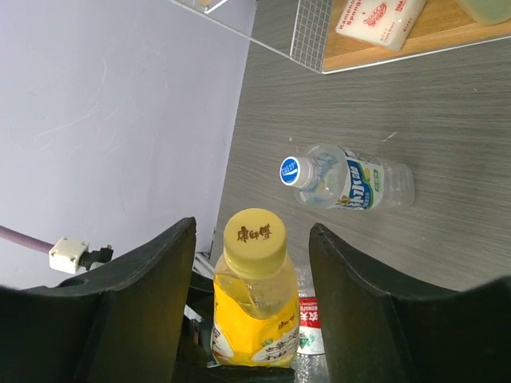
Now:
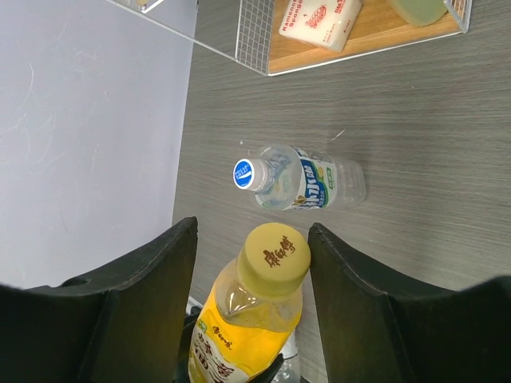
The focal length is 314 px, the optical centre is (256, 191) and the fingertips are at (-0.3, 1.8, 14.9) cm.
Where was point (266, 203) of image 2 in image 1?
[310, 200]
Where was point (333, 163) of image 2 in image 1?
[381, 166]
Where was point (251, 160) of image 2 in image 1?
[298, 158]
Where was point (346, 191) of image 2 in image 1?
[393, 194]
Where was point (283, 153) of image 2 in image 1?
[330, 153]
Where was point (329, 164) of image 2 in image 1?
[376, 166]
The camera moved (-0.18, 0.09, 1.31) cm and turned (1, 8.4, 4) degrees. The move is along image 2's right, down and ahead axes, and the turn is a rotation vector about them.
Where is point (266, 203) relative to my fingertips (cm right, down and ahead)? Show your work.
Same point in image 1: (310, 200)
Lens distortion: small
With the camera's turn undone = (310, 200) rotated by (-1, -8.4, -4) degrees = (264, 203)
Shift in x = 264 - 266 = -2 px, too small to triangulate
Depth by eye ≈ 33.5 cm
Right of the camera = (x - centre x) × depth / focal length = (266 - 256) × 33.5 / 314 = 1.1 cm
Down from the camera = (y - centre y) × depth / focal length = (203 - 191) × 33.5 / 314 = 1.3 cm
From the fingertips = (right, down, depth) - fingertips = (1.1, 1.3, 33.5) - (-0.3, 1.8, 14.9) = (1.4, -0.5, 18.6) cm
Between the fingers? no
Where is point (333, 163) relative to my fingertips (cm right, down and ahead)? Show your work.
Same point in image 1: (381, 166)
Lens distortion: small
With the camera's turn undone = (381, 166) rotated by (-1, -8.4, -4) degrees = (328, 166)
Shift in x = 328 - 333 = -5 px, too small to triangulate
Depth by eye ≈ 36.3 cm
Right of the camera = (x - centre x) × depth / focal length = (333 - 256) × 36.3 / 314 = 8.9 cm
Down from the camera = (y - centre y) × depth / focal length = (163 - 191) × 36.3 / 314 = -3.2 cm
From the fingertips = (right, down, depth) - fingertips = (8.9, -3.2, 36.3) - (-0.3, 1.8, 14.9) = (9.2, -5.0, 21.4) cm
Between the fingers? no
